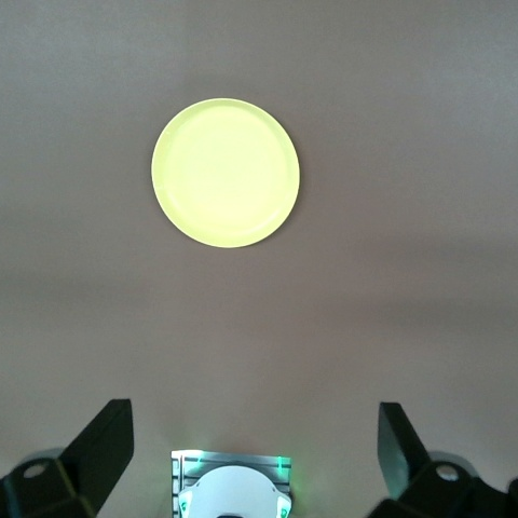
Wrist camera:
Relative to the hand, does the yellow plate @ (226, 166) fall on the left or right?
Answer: Left, as far as I can tell.
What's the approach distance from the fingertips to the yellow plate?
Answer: 15.2 inches ahead.
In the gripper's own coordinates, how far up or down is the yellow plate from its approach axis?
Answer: Should be 5.3 inches up.
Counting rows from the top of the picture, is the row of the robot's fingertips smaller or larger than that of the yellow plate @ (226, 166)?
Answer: The row number is larger for the robot's fingertips.
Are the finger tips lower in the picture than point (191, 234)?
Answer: Yes.
